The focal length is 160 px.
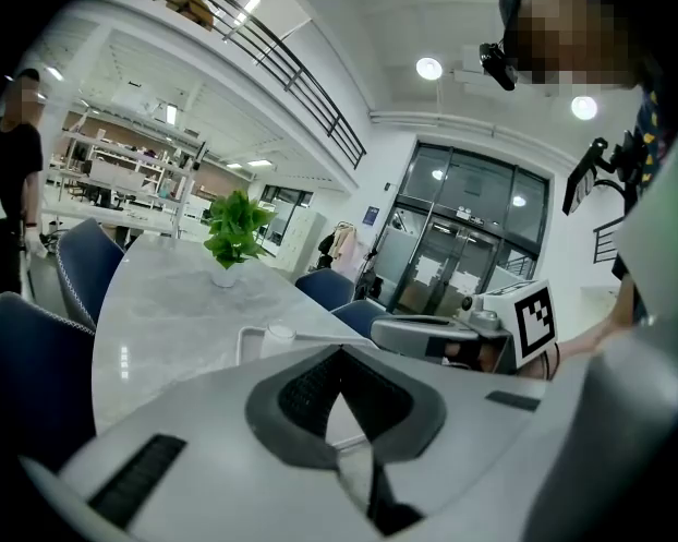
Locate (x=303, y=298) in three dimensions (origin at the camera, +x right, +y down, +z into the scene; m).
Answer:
(-0.154, 0.119, 0.702)

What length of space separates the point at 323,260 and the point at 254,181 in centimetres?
533.7

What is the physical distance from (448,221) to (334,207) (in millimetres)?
2894

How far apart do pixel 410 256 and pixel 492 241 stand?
1.86m

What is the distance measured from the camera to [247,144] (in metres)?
3.11

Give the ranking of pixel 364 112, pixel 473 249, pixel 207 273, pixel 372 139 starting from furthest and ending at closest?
pixel 372 139, pixel 364 112, pixel 473 249, pixel 207 273

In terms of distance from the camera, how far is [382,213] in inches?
143.79

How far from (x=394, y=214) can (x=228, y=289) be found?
4045mm

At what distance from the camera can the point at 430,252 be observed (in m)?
3.38

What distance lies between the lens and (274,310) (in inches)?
19.98

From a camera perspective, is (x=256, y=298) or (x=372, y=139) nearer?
(x=256, y=298)

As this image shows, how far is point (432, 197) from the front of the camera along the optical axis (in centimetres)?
338.7

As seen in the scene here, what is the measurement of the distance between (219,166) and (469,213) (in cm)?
805.3

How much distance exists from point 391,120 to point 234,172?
5779 mm

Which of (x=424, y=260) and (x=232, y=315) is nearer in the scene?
(x=232, y=315)

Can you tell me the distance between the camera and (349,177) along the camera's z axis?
365.4cm

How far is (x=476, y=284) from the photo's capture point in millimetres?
2841

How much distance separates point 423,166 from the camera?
3.52 m

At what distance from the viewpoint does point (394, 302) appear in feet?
12.09

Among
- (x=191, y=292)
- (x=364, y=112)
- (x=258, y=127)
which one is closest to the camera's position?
(x=191, y=292)

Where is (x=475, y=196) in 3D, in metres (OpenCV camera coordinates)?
(3.117, -1.668, 2.891)

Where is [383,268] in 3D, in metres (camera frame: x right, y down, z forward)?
(1.061, -0.051, 3.870)

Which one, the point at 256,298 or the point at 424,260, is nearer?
the point at 256,298
